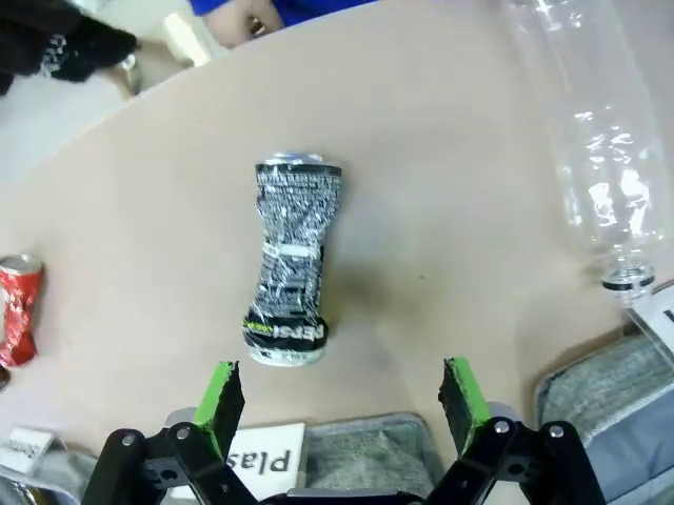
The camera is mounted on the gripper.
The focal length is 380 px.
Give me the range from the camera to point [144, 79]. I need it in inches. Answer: approx. 46.0 in
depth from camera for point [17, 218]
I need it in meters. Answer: approx. 0.315 m
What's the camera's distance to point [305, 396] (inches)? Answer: approx. 11.3 in
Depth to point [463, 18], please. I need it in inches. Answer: approx. 9.2 in
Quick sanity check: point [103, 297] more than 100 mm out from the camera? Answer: yes
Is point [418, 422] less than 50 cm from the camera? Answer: yes
